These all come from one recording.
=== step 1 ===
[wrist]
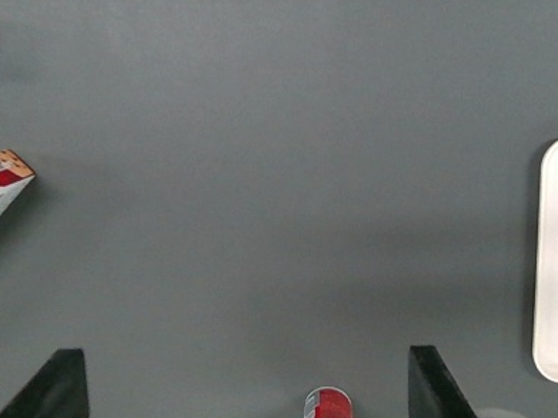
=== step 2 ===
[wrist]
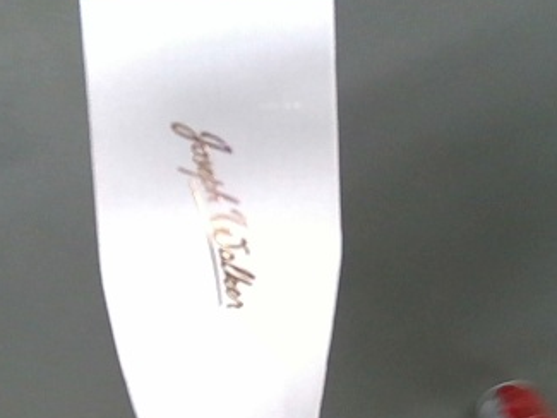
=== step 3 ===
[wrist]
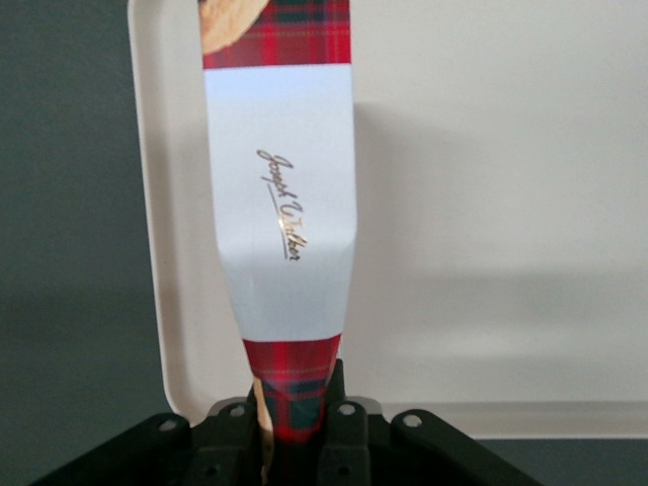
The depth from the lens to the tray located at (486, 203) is 226 millimetres.
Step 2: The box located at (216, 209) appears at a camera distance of 109 millimetres.
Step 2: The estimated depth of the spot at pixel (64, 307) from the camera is 539 millimetres.
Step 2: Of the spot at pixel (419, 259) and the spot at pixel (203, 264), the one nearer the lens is the spot at pixel (203, 264).
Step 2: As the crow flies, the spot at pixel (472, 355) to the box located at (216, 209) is 524 millimetres.
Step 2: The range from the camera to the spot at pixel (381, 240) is 553 millimetres.
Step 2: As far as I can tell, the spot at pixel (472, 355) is 582 millimetres from the camera.
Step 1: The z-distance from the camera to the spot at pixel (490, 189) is 570 millimetres.
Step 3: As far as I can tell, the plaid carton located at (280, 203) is 98 millimetres from the camera.
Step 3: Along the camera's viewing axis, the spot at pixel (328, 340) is 107 millimetres out.
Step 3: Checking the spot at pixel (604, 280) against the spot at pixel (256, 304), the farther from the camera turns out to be the spot at pixel (604, 280).
